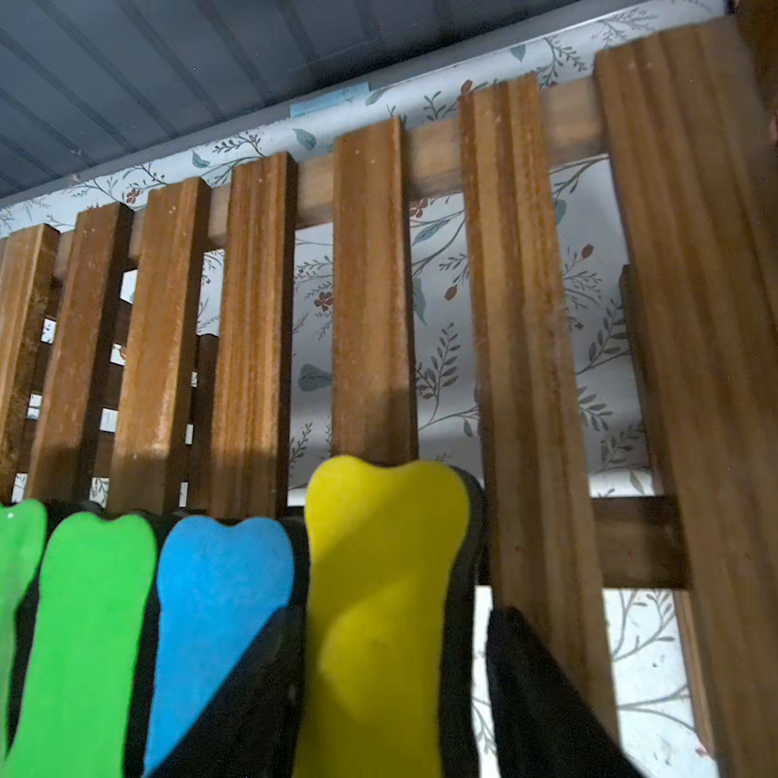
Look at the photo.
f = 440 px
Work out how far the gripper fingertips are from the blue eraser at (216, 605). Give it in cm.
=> 4.4cm
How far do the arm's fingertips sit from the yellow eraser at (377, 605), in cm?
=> 1.4cm
